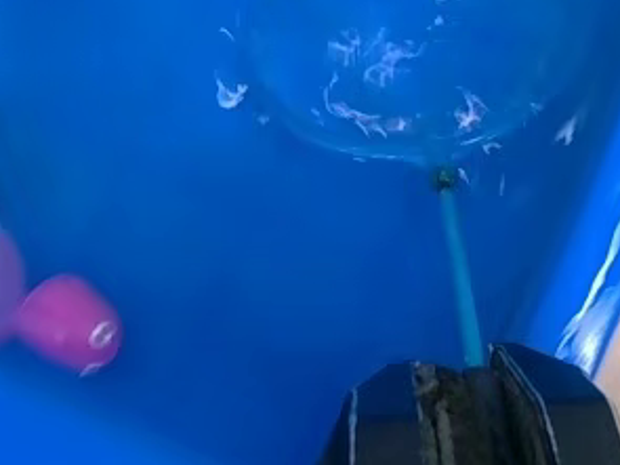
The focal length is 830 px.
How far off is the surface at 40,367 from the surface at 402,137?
8.8 centimeters
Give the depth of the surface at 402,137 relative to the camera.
16.6 centimeters
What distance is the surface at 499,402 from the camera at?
7.6 centimeters
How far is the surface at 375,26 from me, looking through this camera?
17.4 centimeters
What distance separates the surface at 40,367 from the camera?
17.4 centimeters
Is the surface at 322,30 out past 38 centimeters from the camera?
No
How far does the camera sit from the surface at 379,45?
17.2 centimeters
